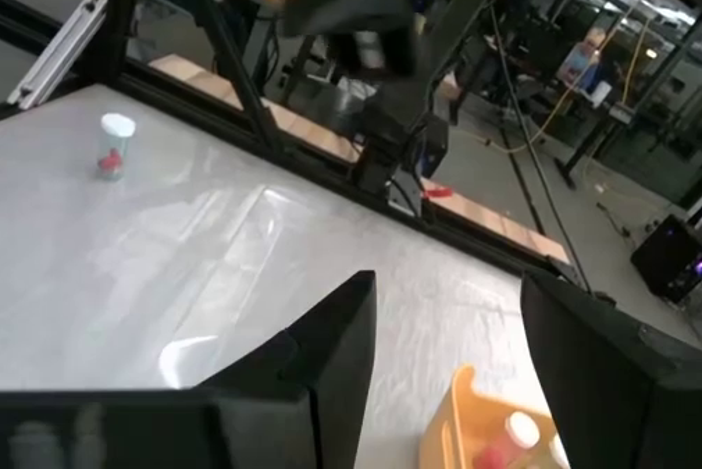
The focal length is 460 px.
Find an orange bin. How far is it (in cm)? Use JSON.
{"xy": [471, 414], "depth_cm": 37.8}
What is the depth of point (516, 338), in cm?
55.2
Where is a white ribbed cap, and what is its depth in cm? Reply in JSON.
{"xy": [521, 427], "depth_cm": 34.7}
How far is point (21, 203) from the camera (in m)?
0.366
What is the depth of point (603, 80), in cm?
431.1
